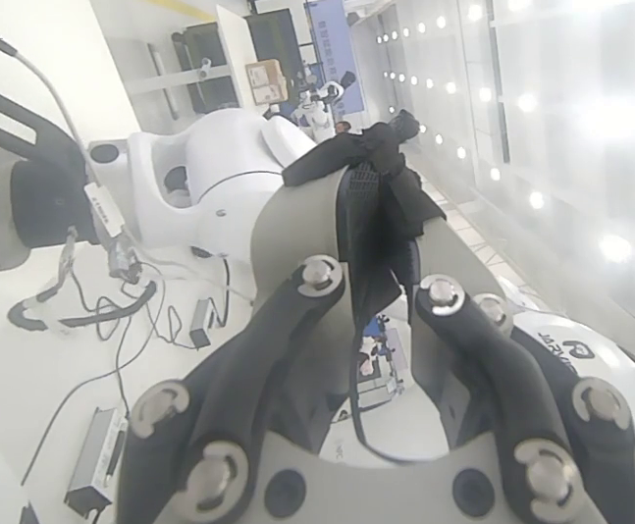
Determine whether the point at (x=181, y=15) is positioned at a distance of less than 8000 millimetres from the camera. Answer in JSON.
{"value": true}
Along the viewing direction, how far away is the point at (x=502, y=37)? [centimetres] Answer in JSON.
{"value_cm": 578.0}
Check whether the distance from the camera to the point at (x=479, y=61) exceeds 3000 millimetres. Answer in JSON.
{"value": true}
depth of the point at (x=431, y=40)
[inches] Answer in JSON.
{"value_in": 263.9}
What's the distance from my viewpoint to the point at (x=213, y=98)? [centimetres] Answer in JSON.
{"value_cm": 339.8}
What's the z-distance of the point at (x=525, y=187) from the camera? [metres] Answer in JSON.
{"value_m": 6.089}
